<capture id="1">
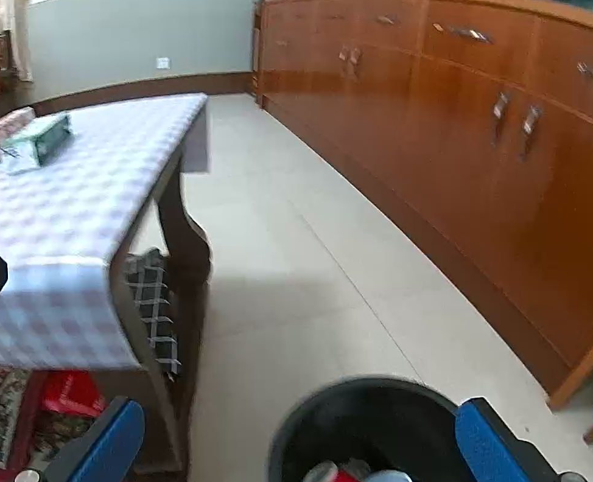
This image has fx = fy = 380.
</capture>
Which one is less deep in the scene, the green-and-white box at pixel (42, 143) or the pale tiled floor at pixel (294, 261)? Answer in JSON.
{"result": "green-and-white box"}

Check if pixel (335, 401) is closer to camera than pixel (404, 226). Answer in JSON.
{"result": true}

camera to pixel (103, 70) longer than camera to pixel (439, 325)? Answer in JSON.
{"result": true}

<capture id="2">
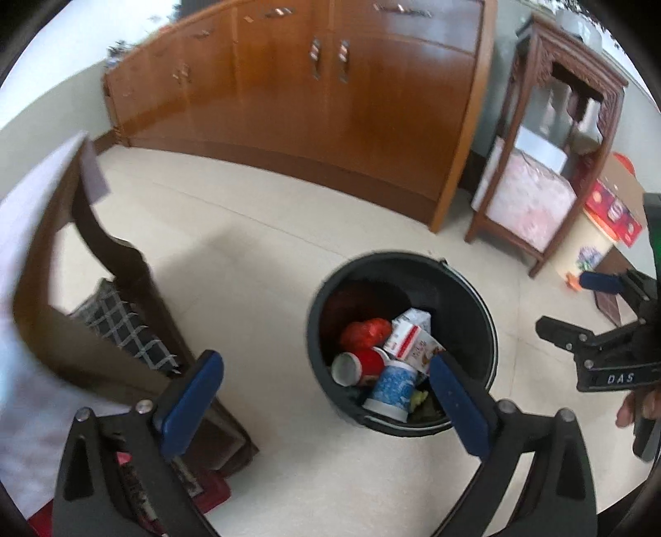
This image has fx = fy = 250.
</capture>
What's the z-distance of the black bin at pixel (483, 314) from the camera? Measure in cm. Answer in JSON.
{"result_cm": 28.6}

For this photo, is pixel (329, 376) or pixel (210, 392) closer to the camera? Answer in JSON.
{"result": "pixel (210, 392)"}

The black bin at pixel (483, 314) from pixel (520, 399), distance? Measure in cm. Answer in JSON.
{"result_cm": 37.7}

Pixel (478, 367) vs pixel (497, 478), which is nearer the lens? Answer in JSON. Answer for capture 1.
{"result": "pixel (497, 478)"}

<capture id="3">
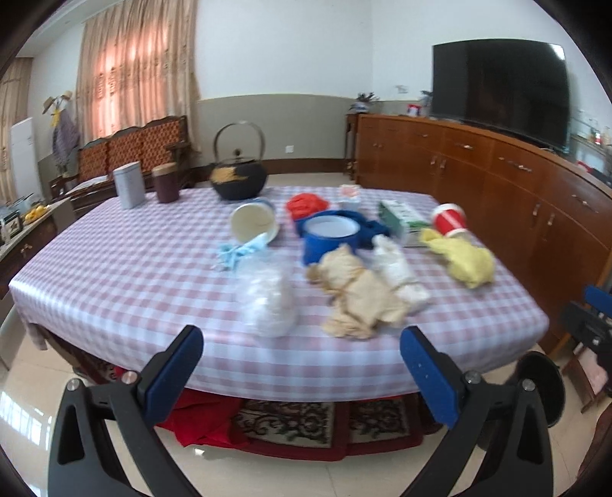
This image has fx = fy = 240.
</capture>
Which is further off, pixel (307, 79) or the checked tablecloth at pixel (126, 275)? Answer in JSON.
{"result": "pixel (307, 79)"}

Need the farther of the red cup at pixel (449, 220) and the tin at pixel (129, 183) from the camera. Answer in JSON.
{"result": "tin"}

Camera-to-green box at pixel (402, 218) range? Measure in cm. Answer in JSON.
{"result_cm": 35.1}

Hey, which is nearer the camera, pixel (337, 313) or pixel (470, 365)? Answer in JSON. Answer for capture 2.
{"result": "pixel (470, 365)"}

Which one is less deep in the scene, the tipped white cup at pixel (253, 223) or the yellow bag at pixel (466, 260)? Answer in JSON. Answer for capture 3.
{"result": "yellow bag"}

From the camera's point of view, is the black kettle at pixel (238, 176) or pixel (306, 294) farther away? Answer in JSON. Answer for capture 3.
{"result": "black kettle at pixel (238, 176)"}

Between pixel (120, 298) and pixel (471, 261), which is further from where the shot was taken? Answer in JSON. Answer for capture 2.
{"result": "pixel (471, 261)"}

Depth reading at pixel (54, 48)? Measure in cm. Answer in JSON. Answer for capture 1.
{"result_cm": 202.8}

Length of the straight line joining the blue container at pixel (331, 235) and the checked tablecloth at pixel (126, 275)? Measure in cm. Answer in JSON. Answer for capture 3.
{"result_cm": 30.3}

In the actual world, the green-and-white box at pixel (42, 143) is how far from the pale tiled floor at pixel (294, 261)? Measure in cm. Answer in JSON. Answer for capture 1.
{"result_cm": 71.3}

